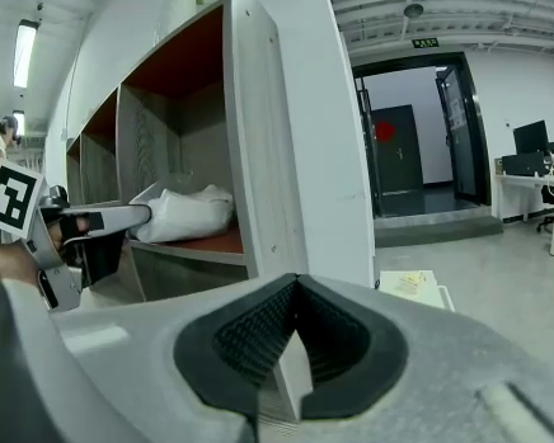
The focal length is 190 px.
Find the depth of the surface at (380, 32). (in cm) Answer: That's 149.4 centimeters.
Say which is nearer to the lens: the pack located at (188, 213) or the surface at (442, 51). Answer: Going with the pack located at (188, 213).
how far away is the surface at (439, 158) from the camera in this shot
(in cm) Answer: 258.8 centimeters or so.
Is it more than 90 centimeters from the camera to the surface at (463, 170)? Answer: yep
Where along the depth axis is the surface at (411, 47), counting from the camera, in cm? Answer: The depth is 151.3 centimeters.
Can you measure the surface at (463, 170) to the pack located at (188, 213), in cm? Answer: My estimate is 383.4 centimeters.
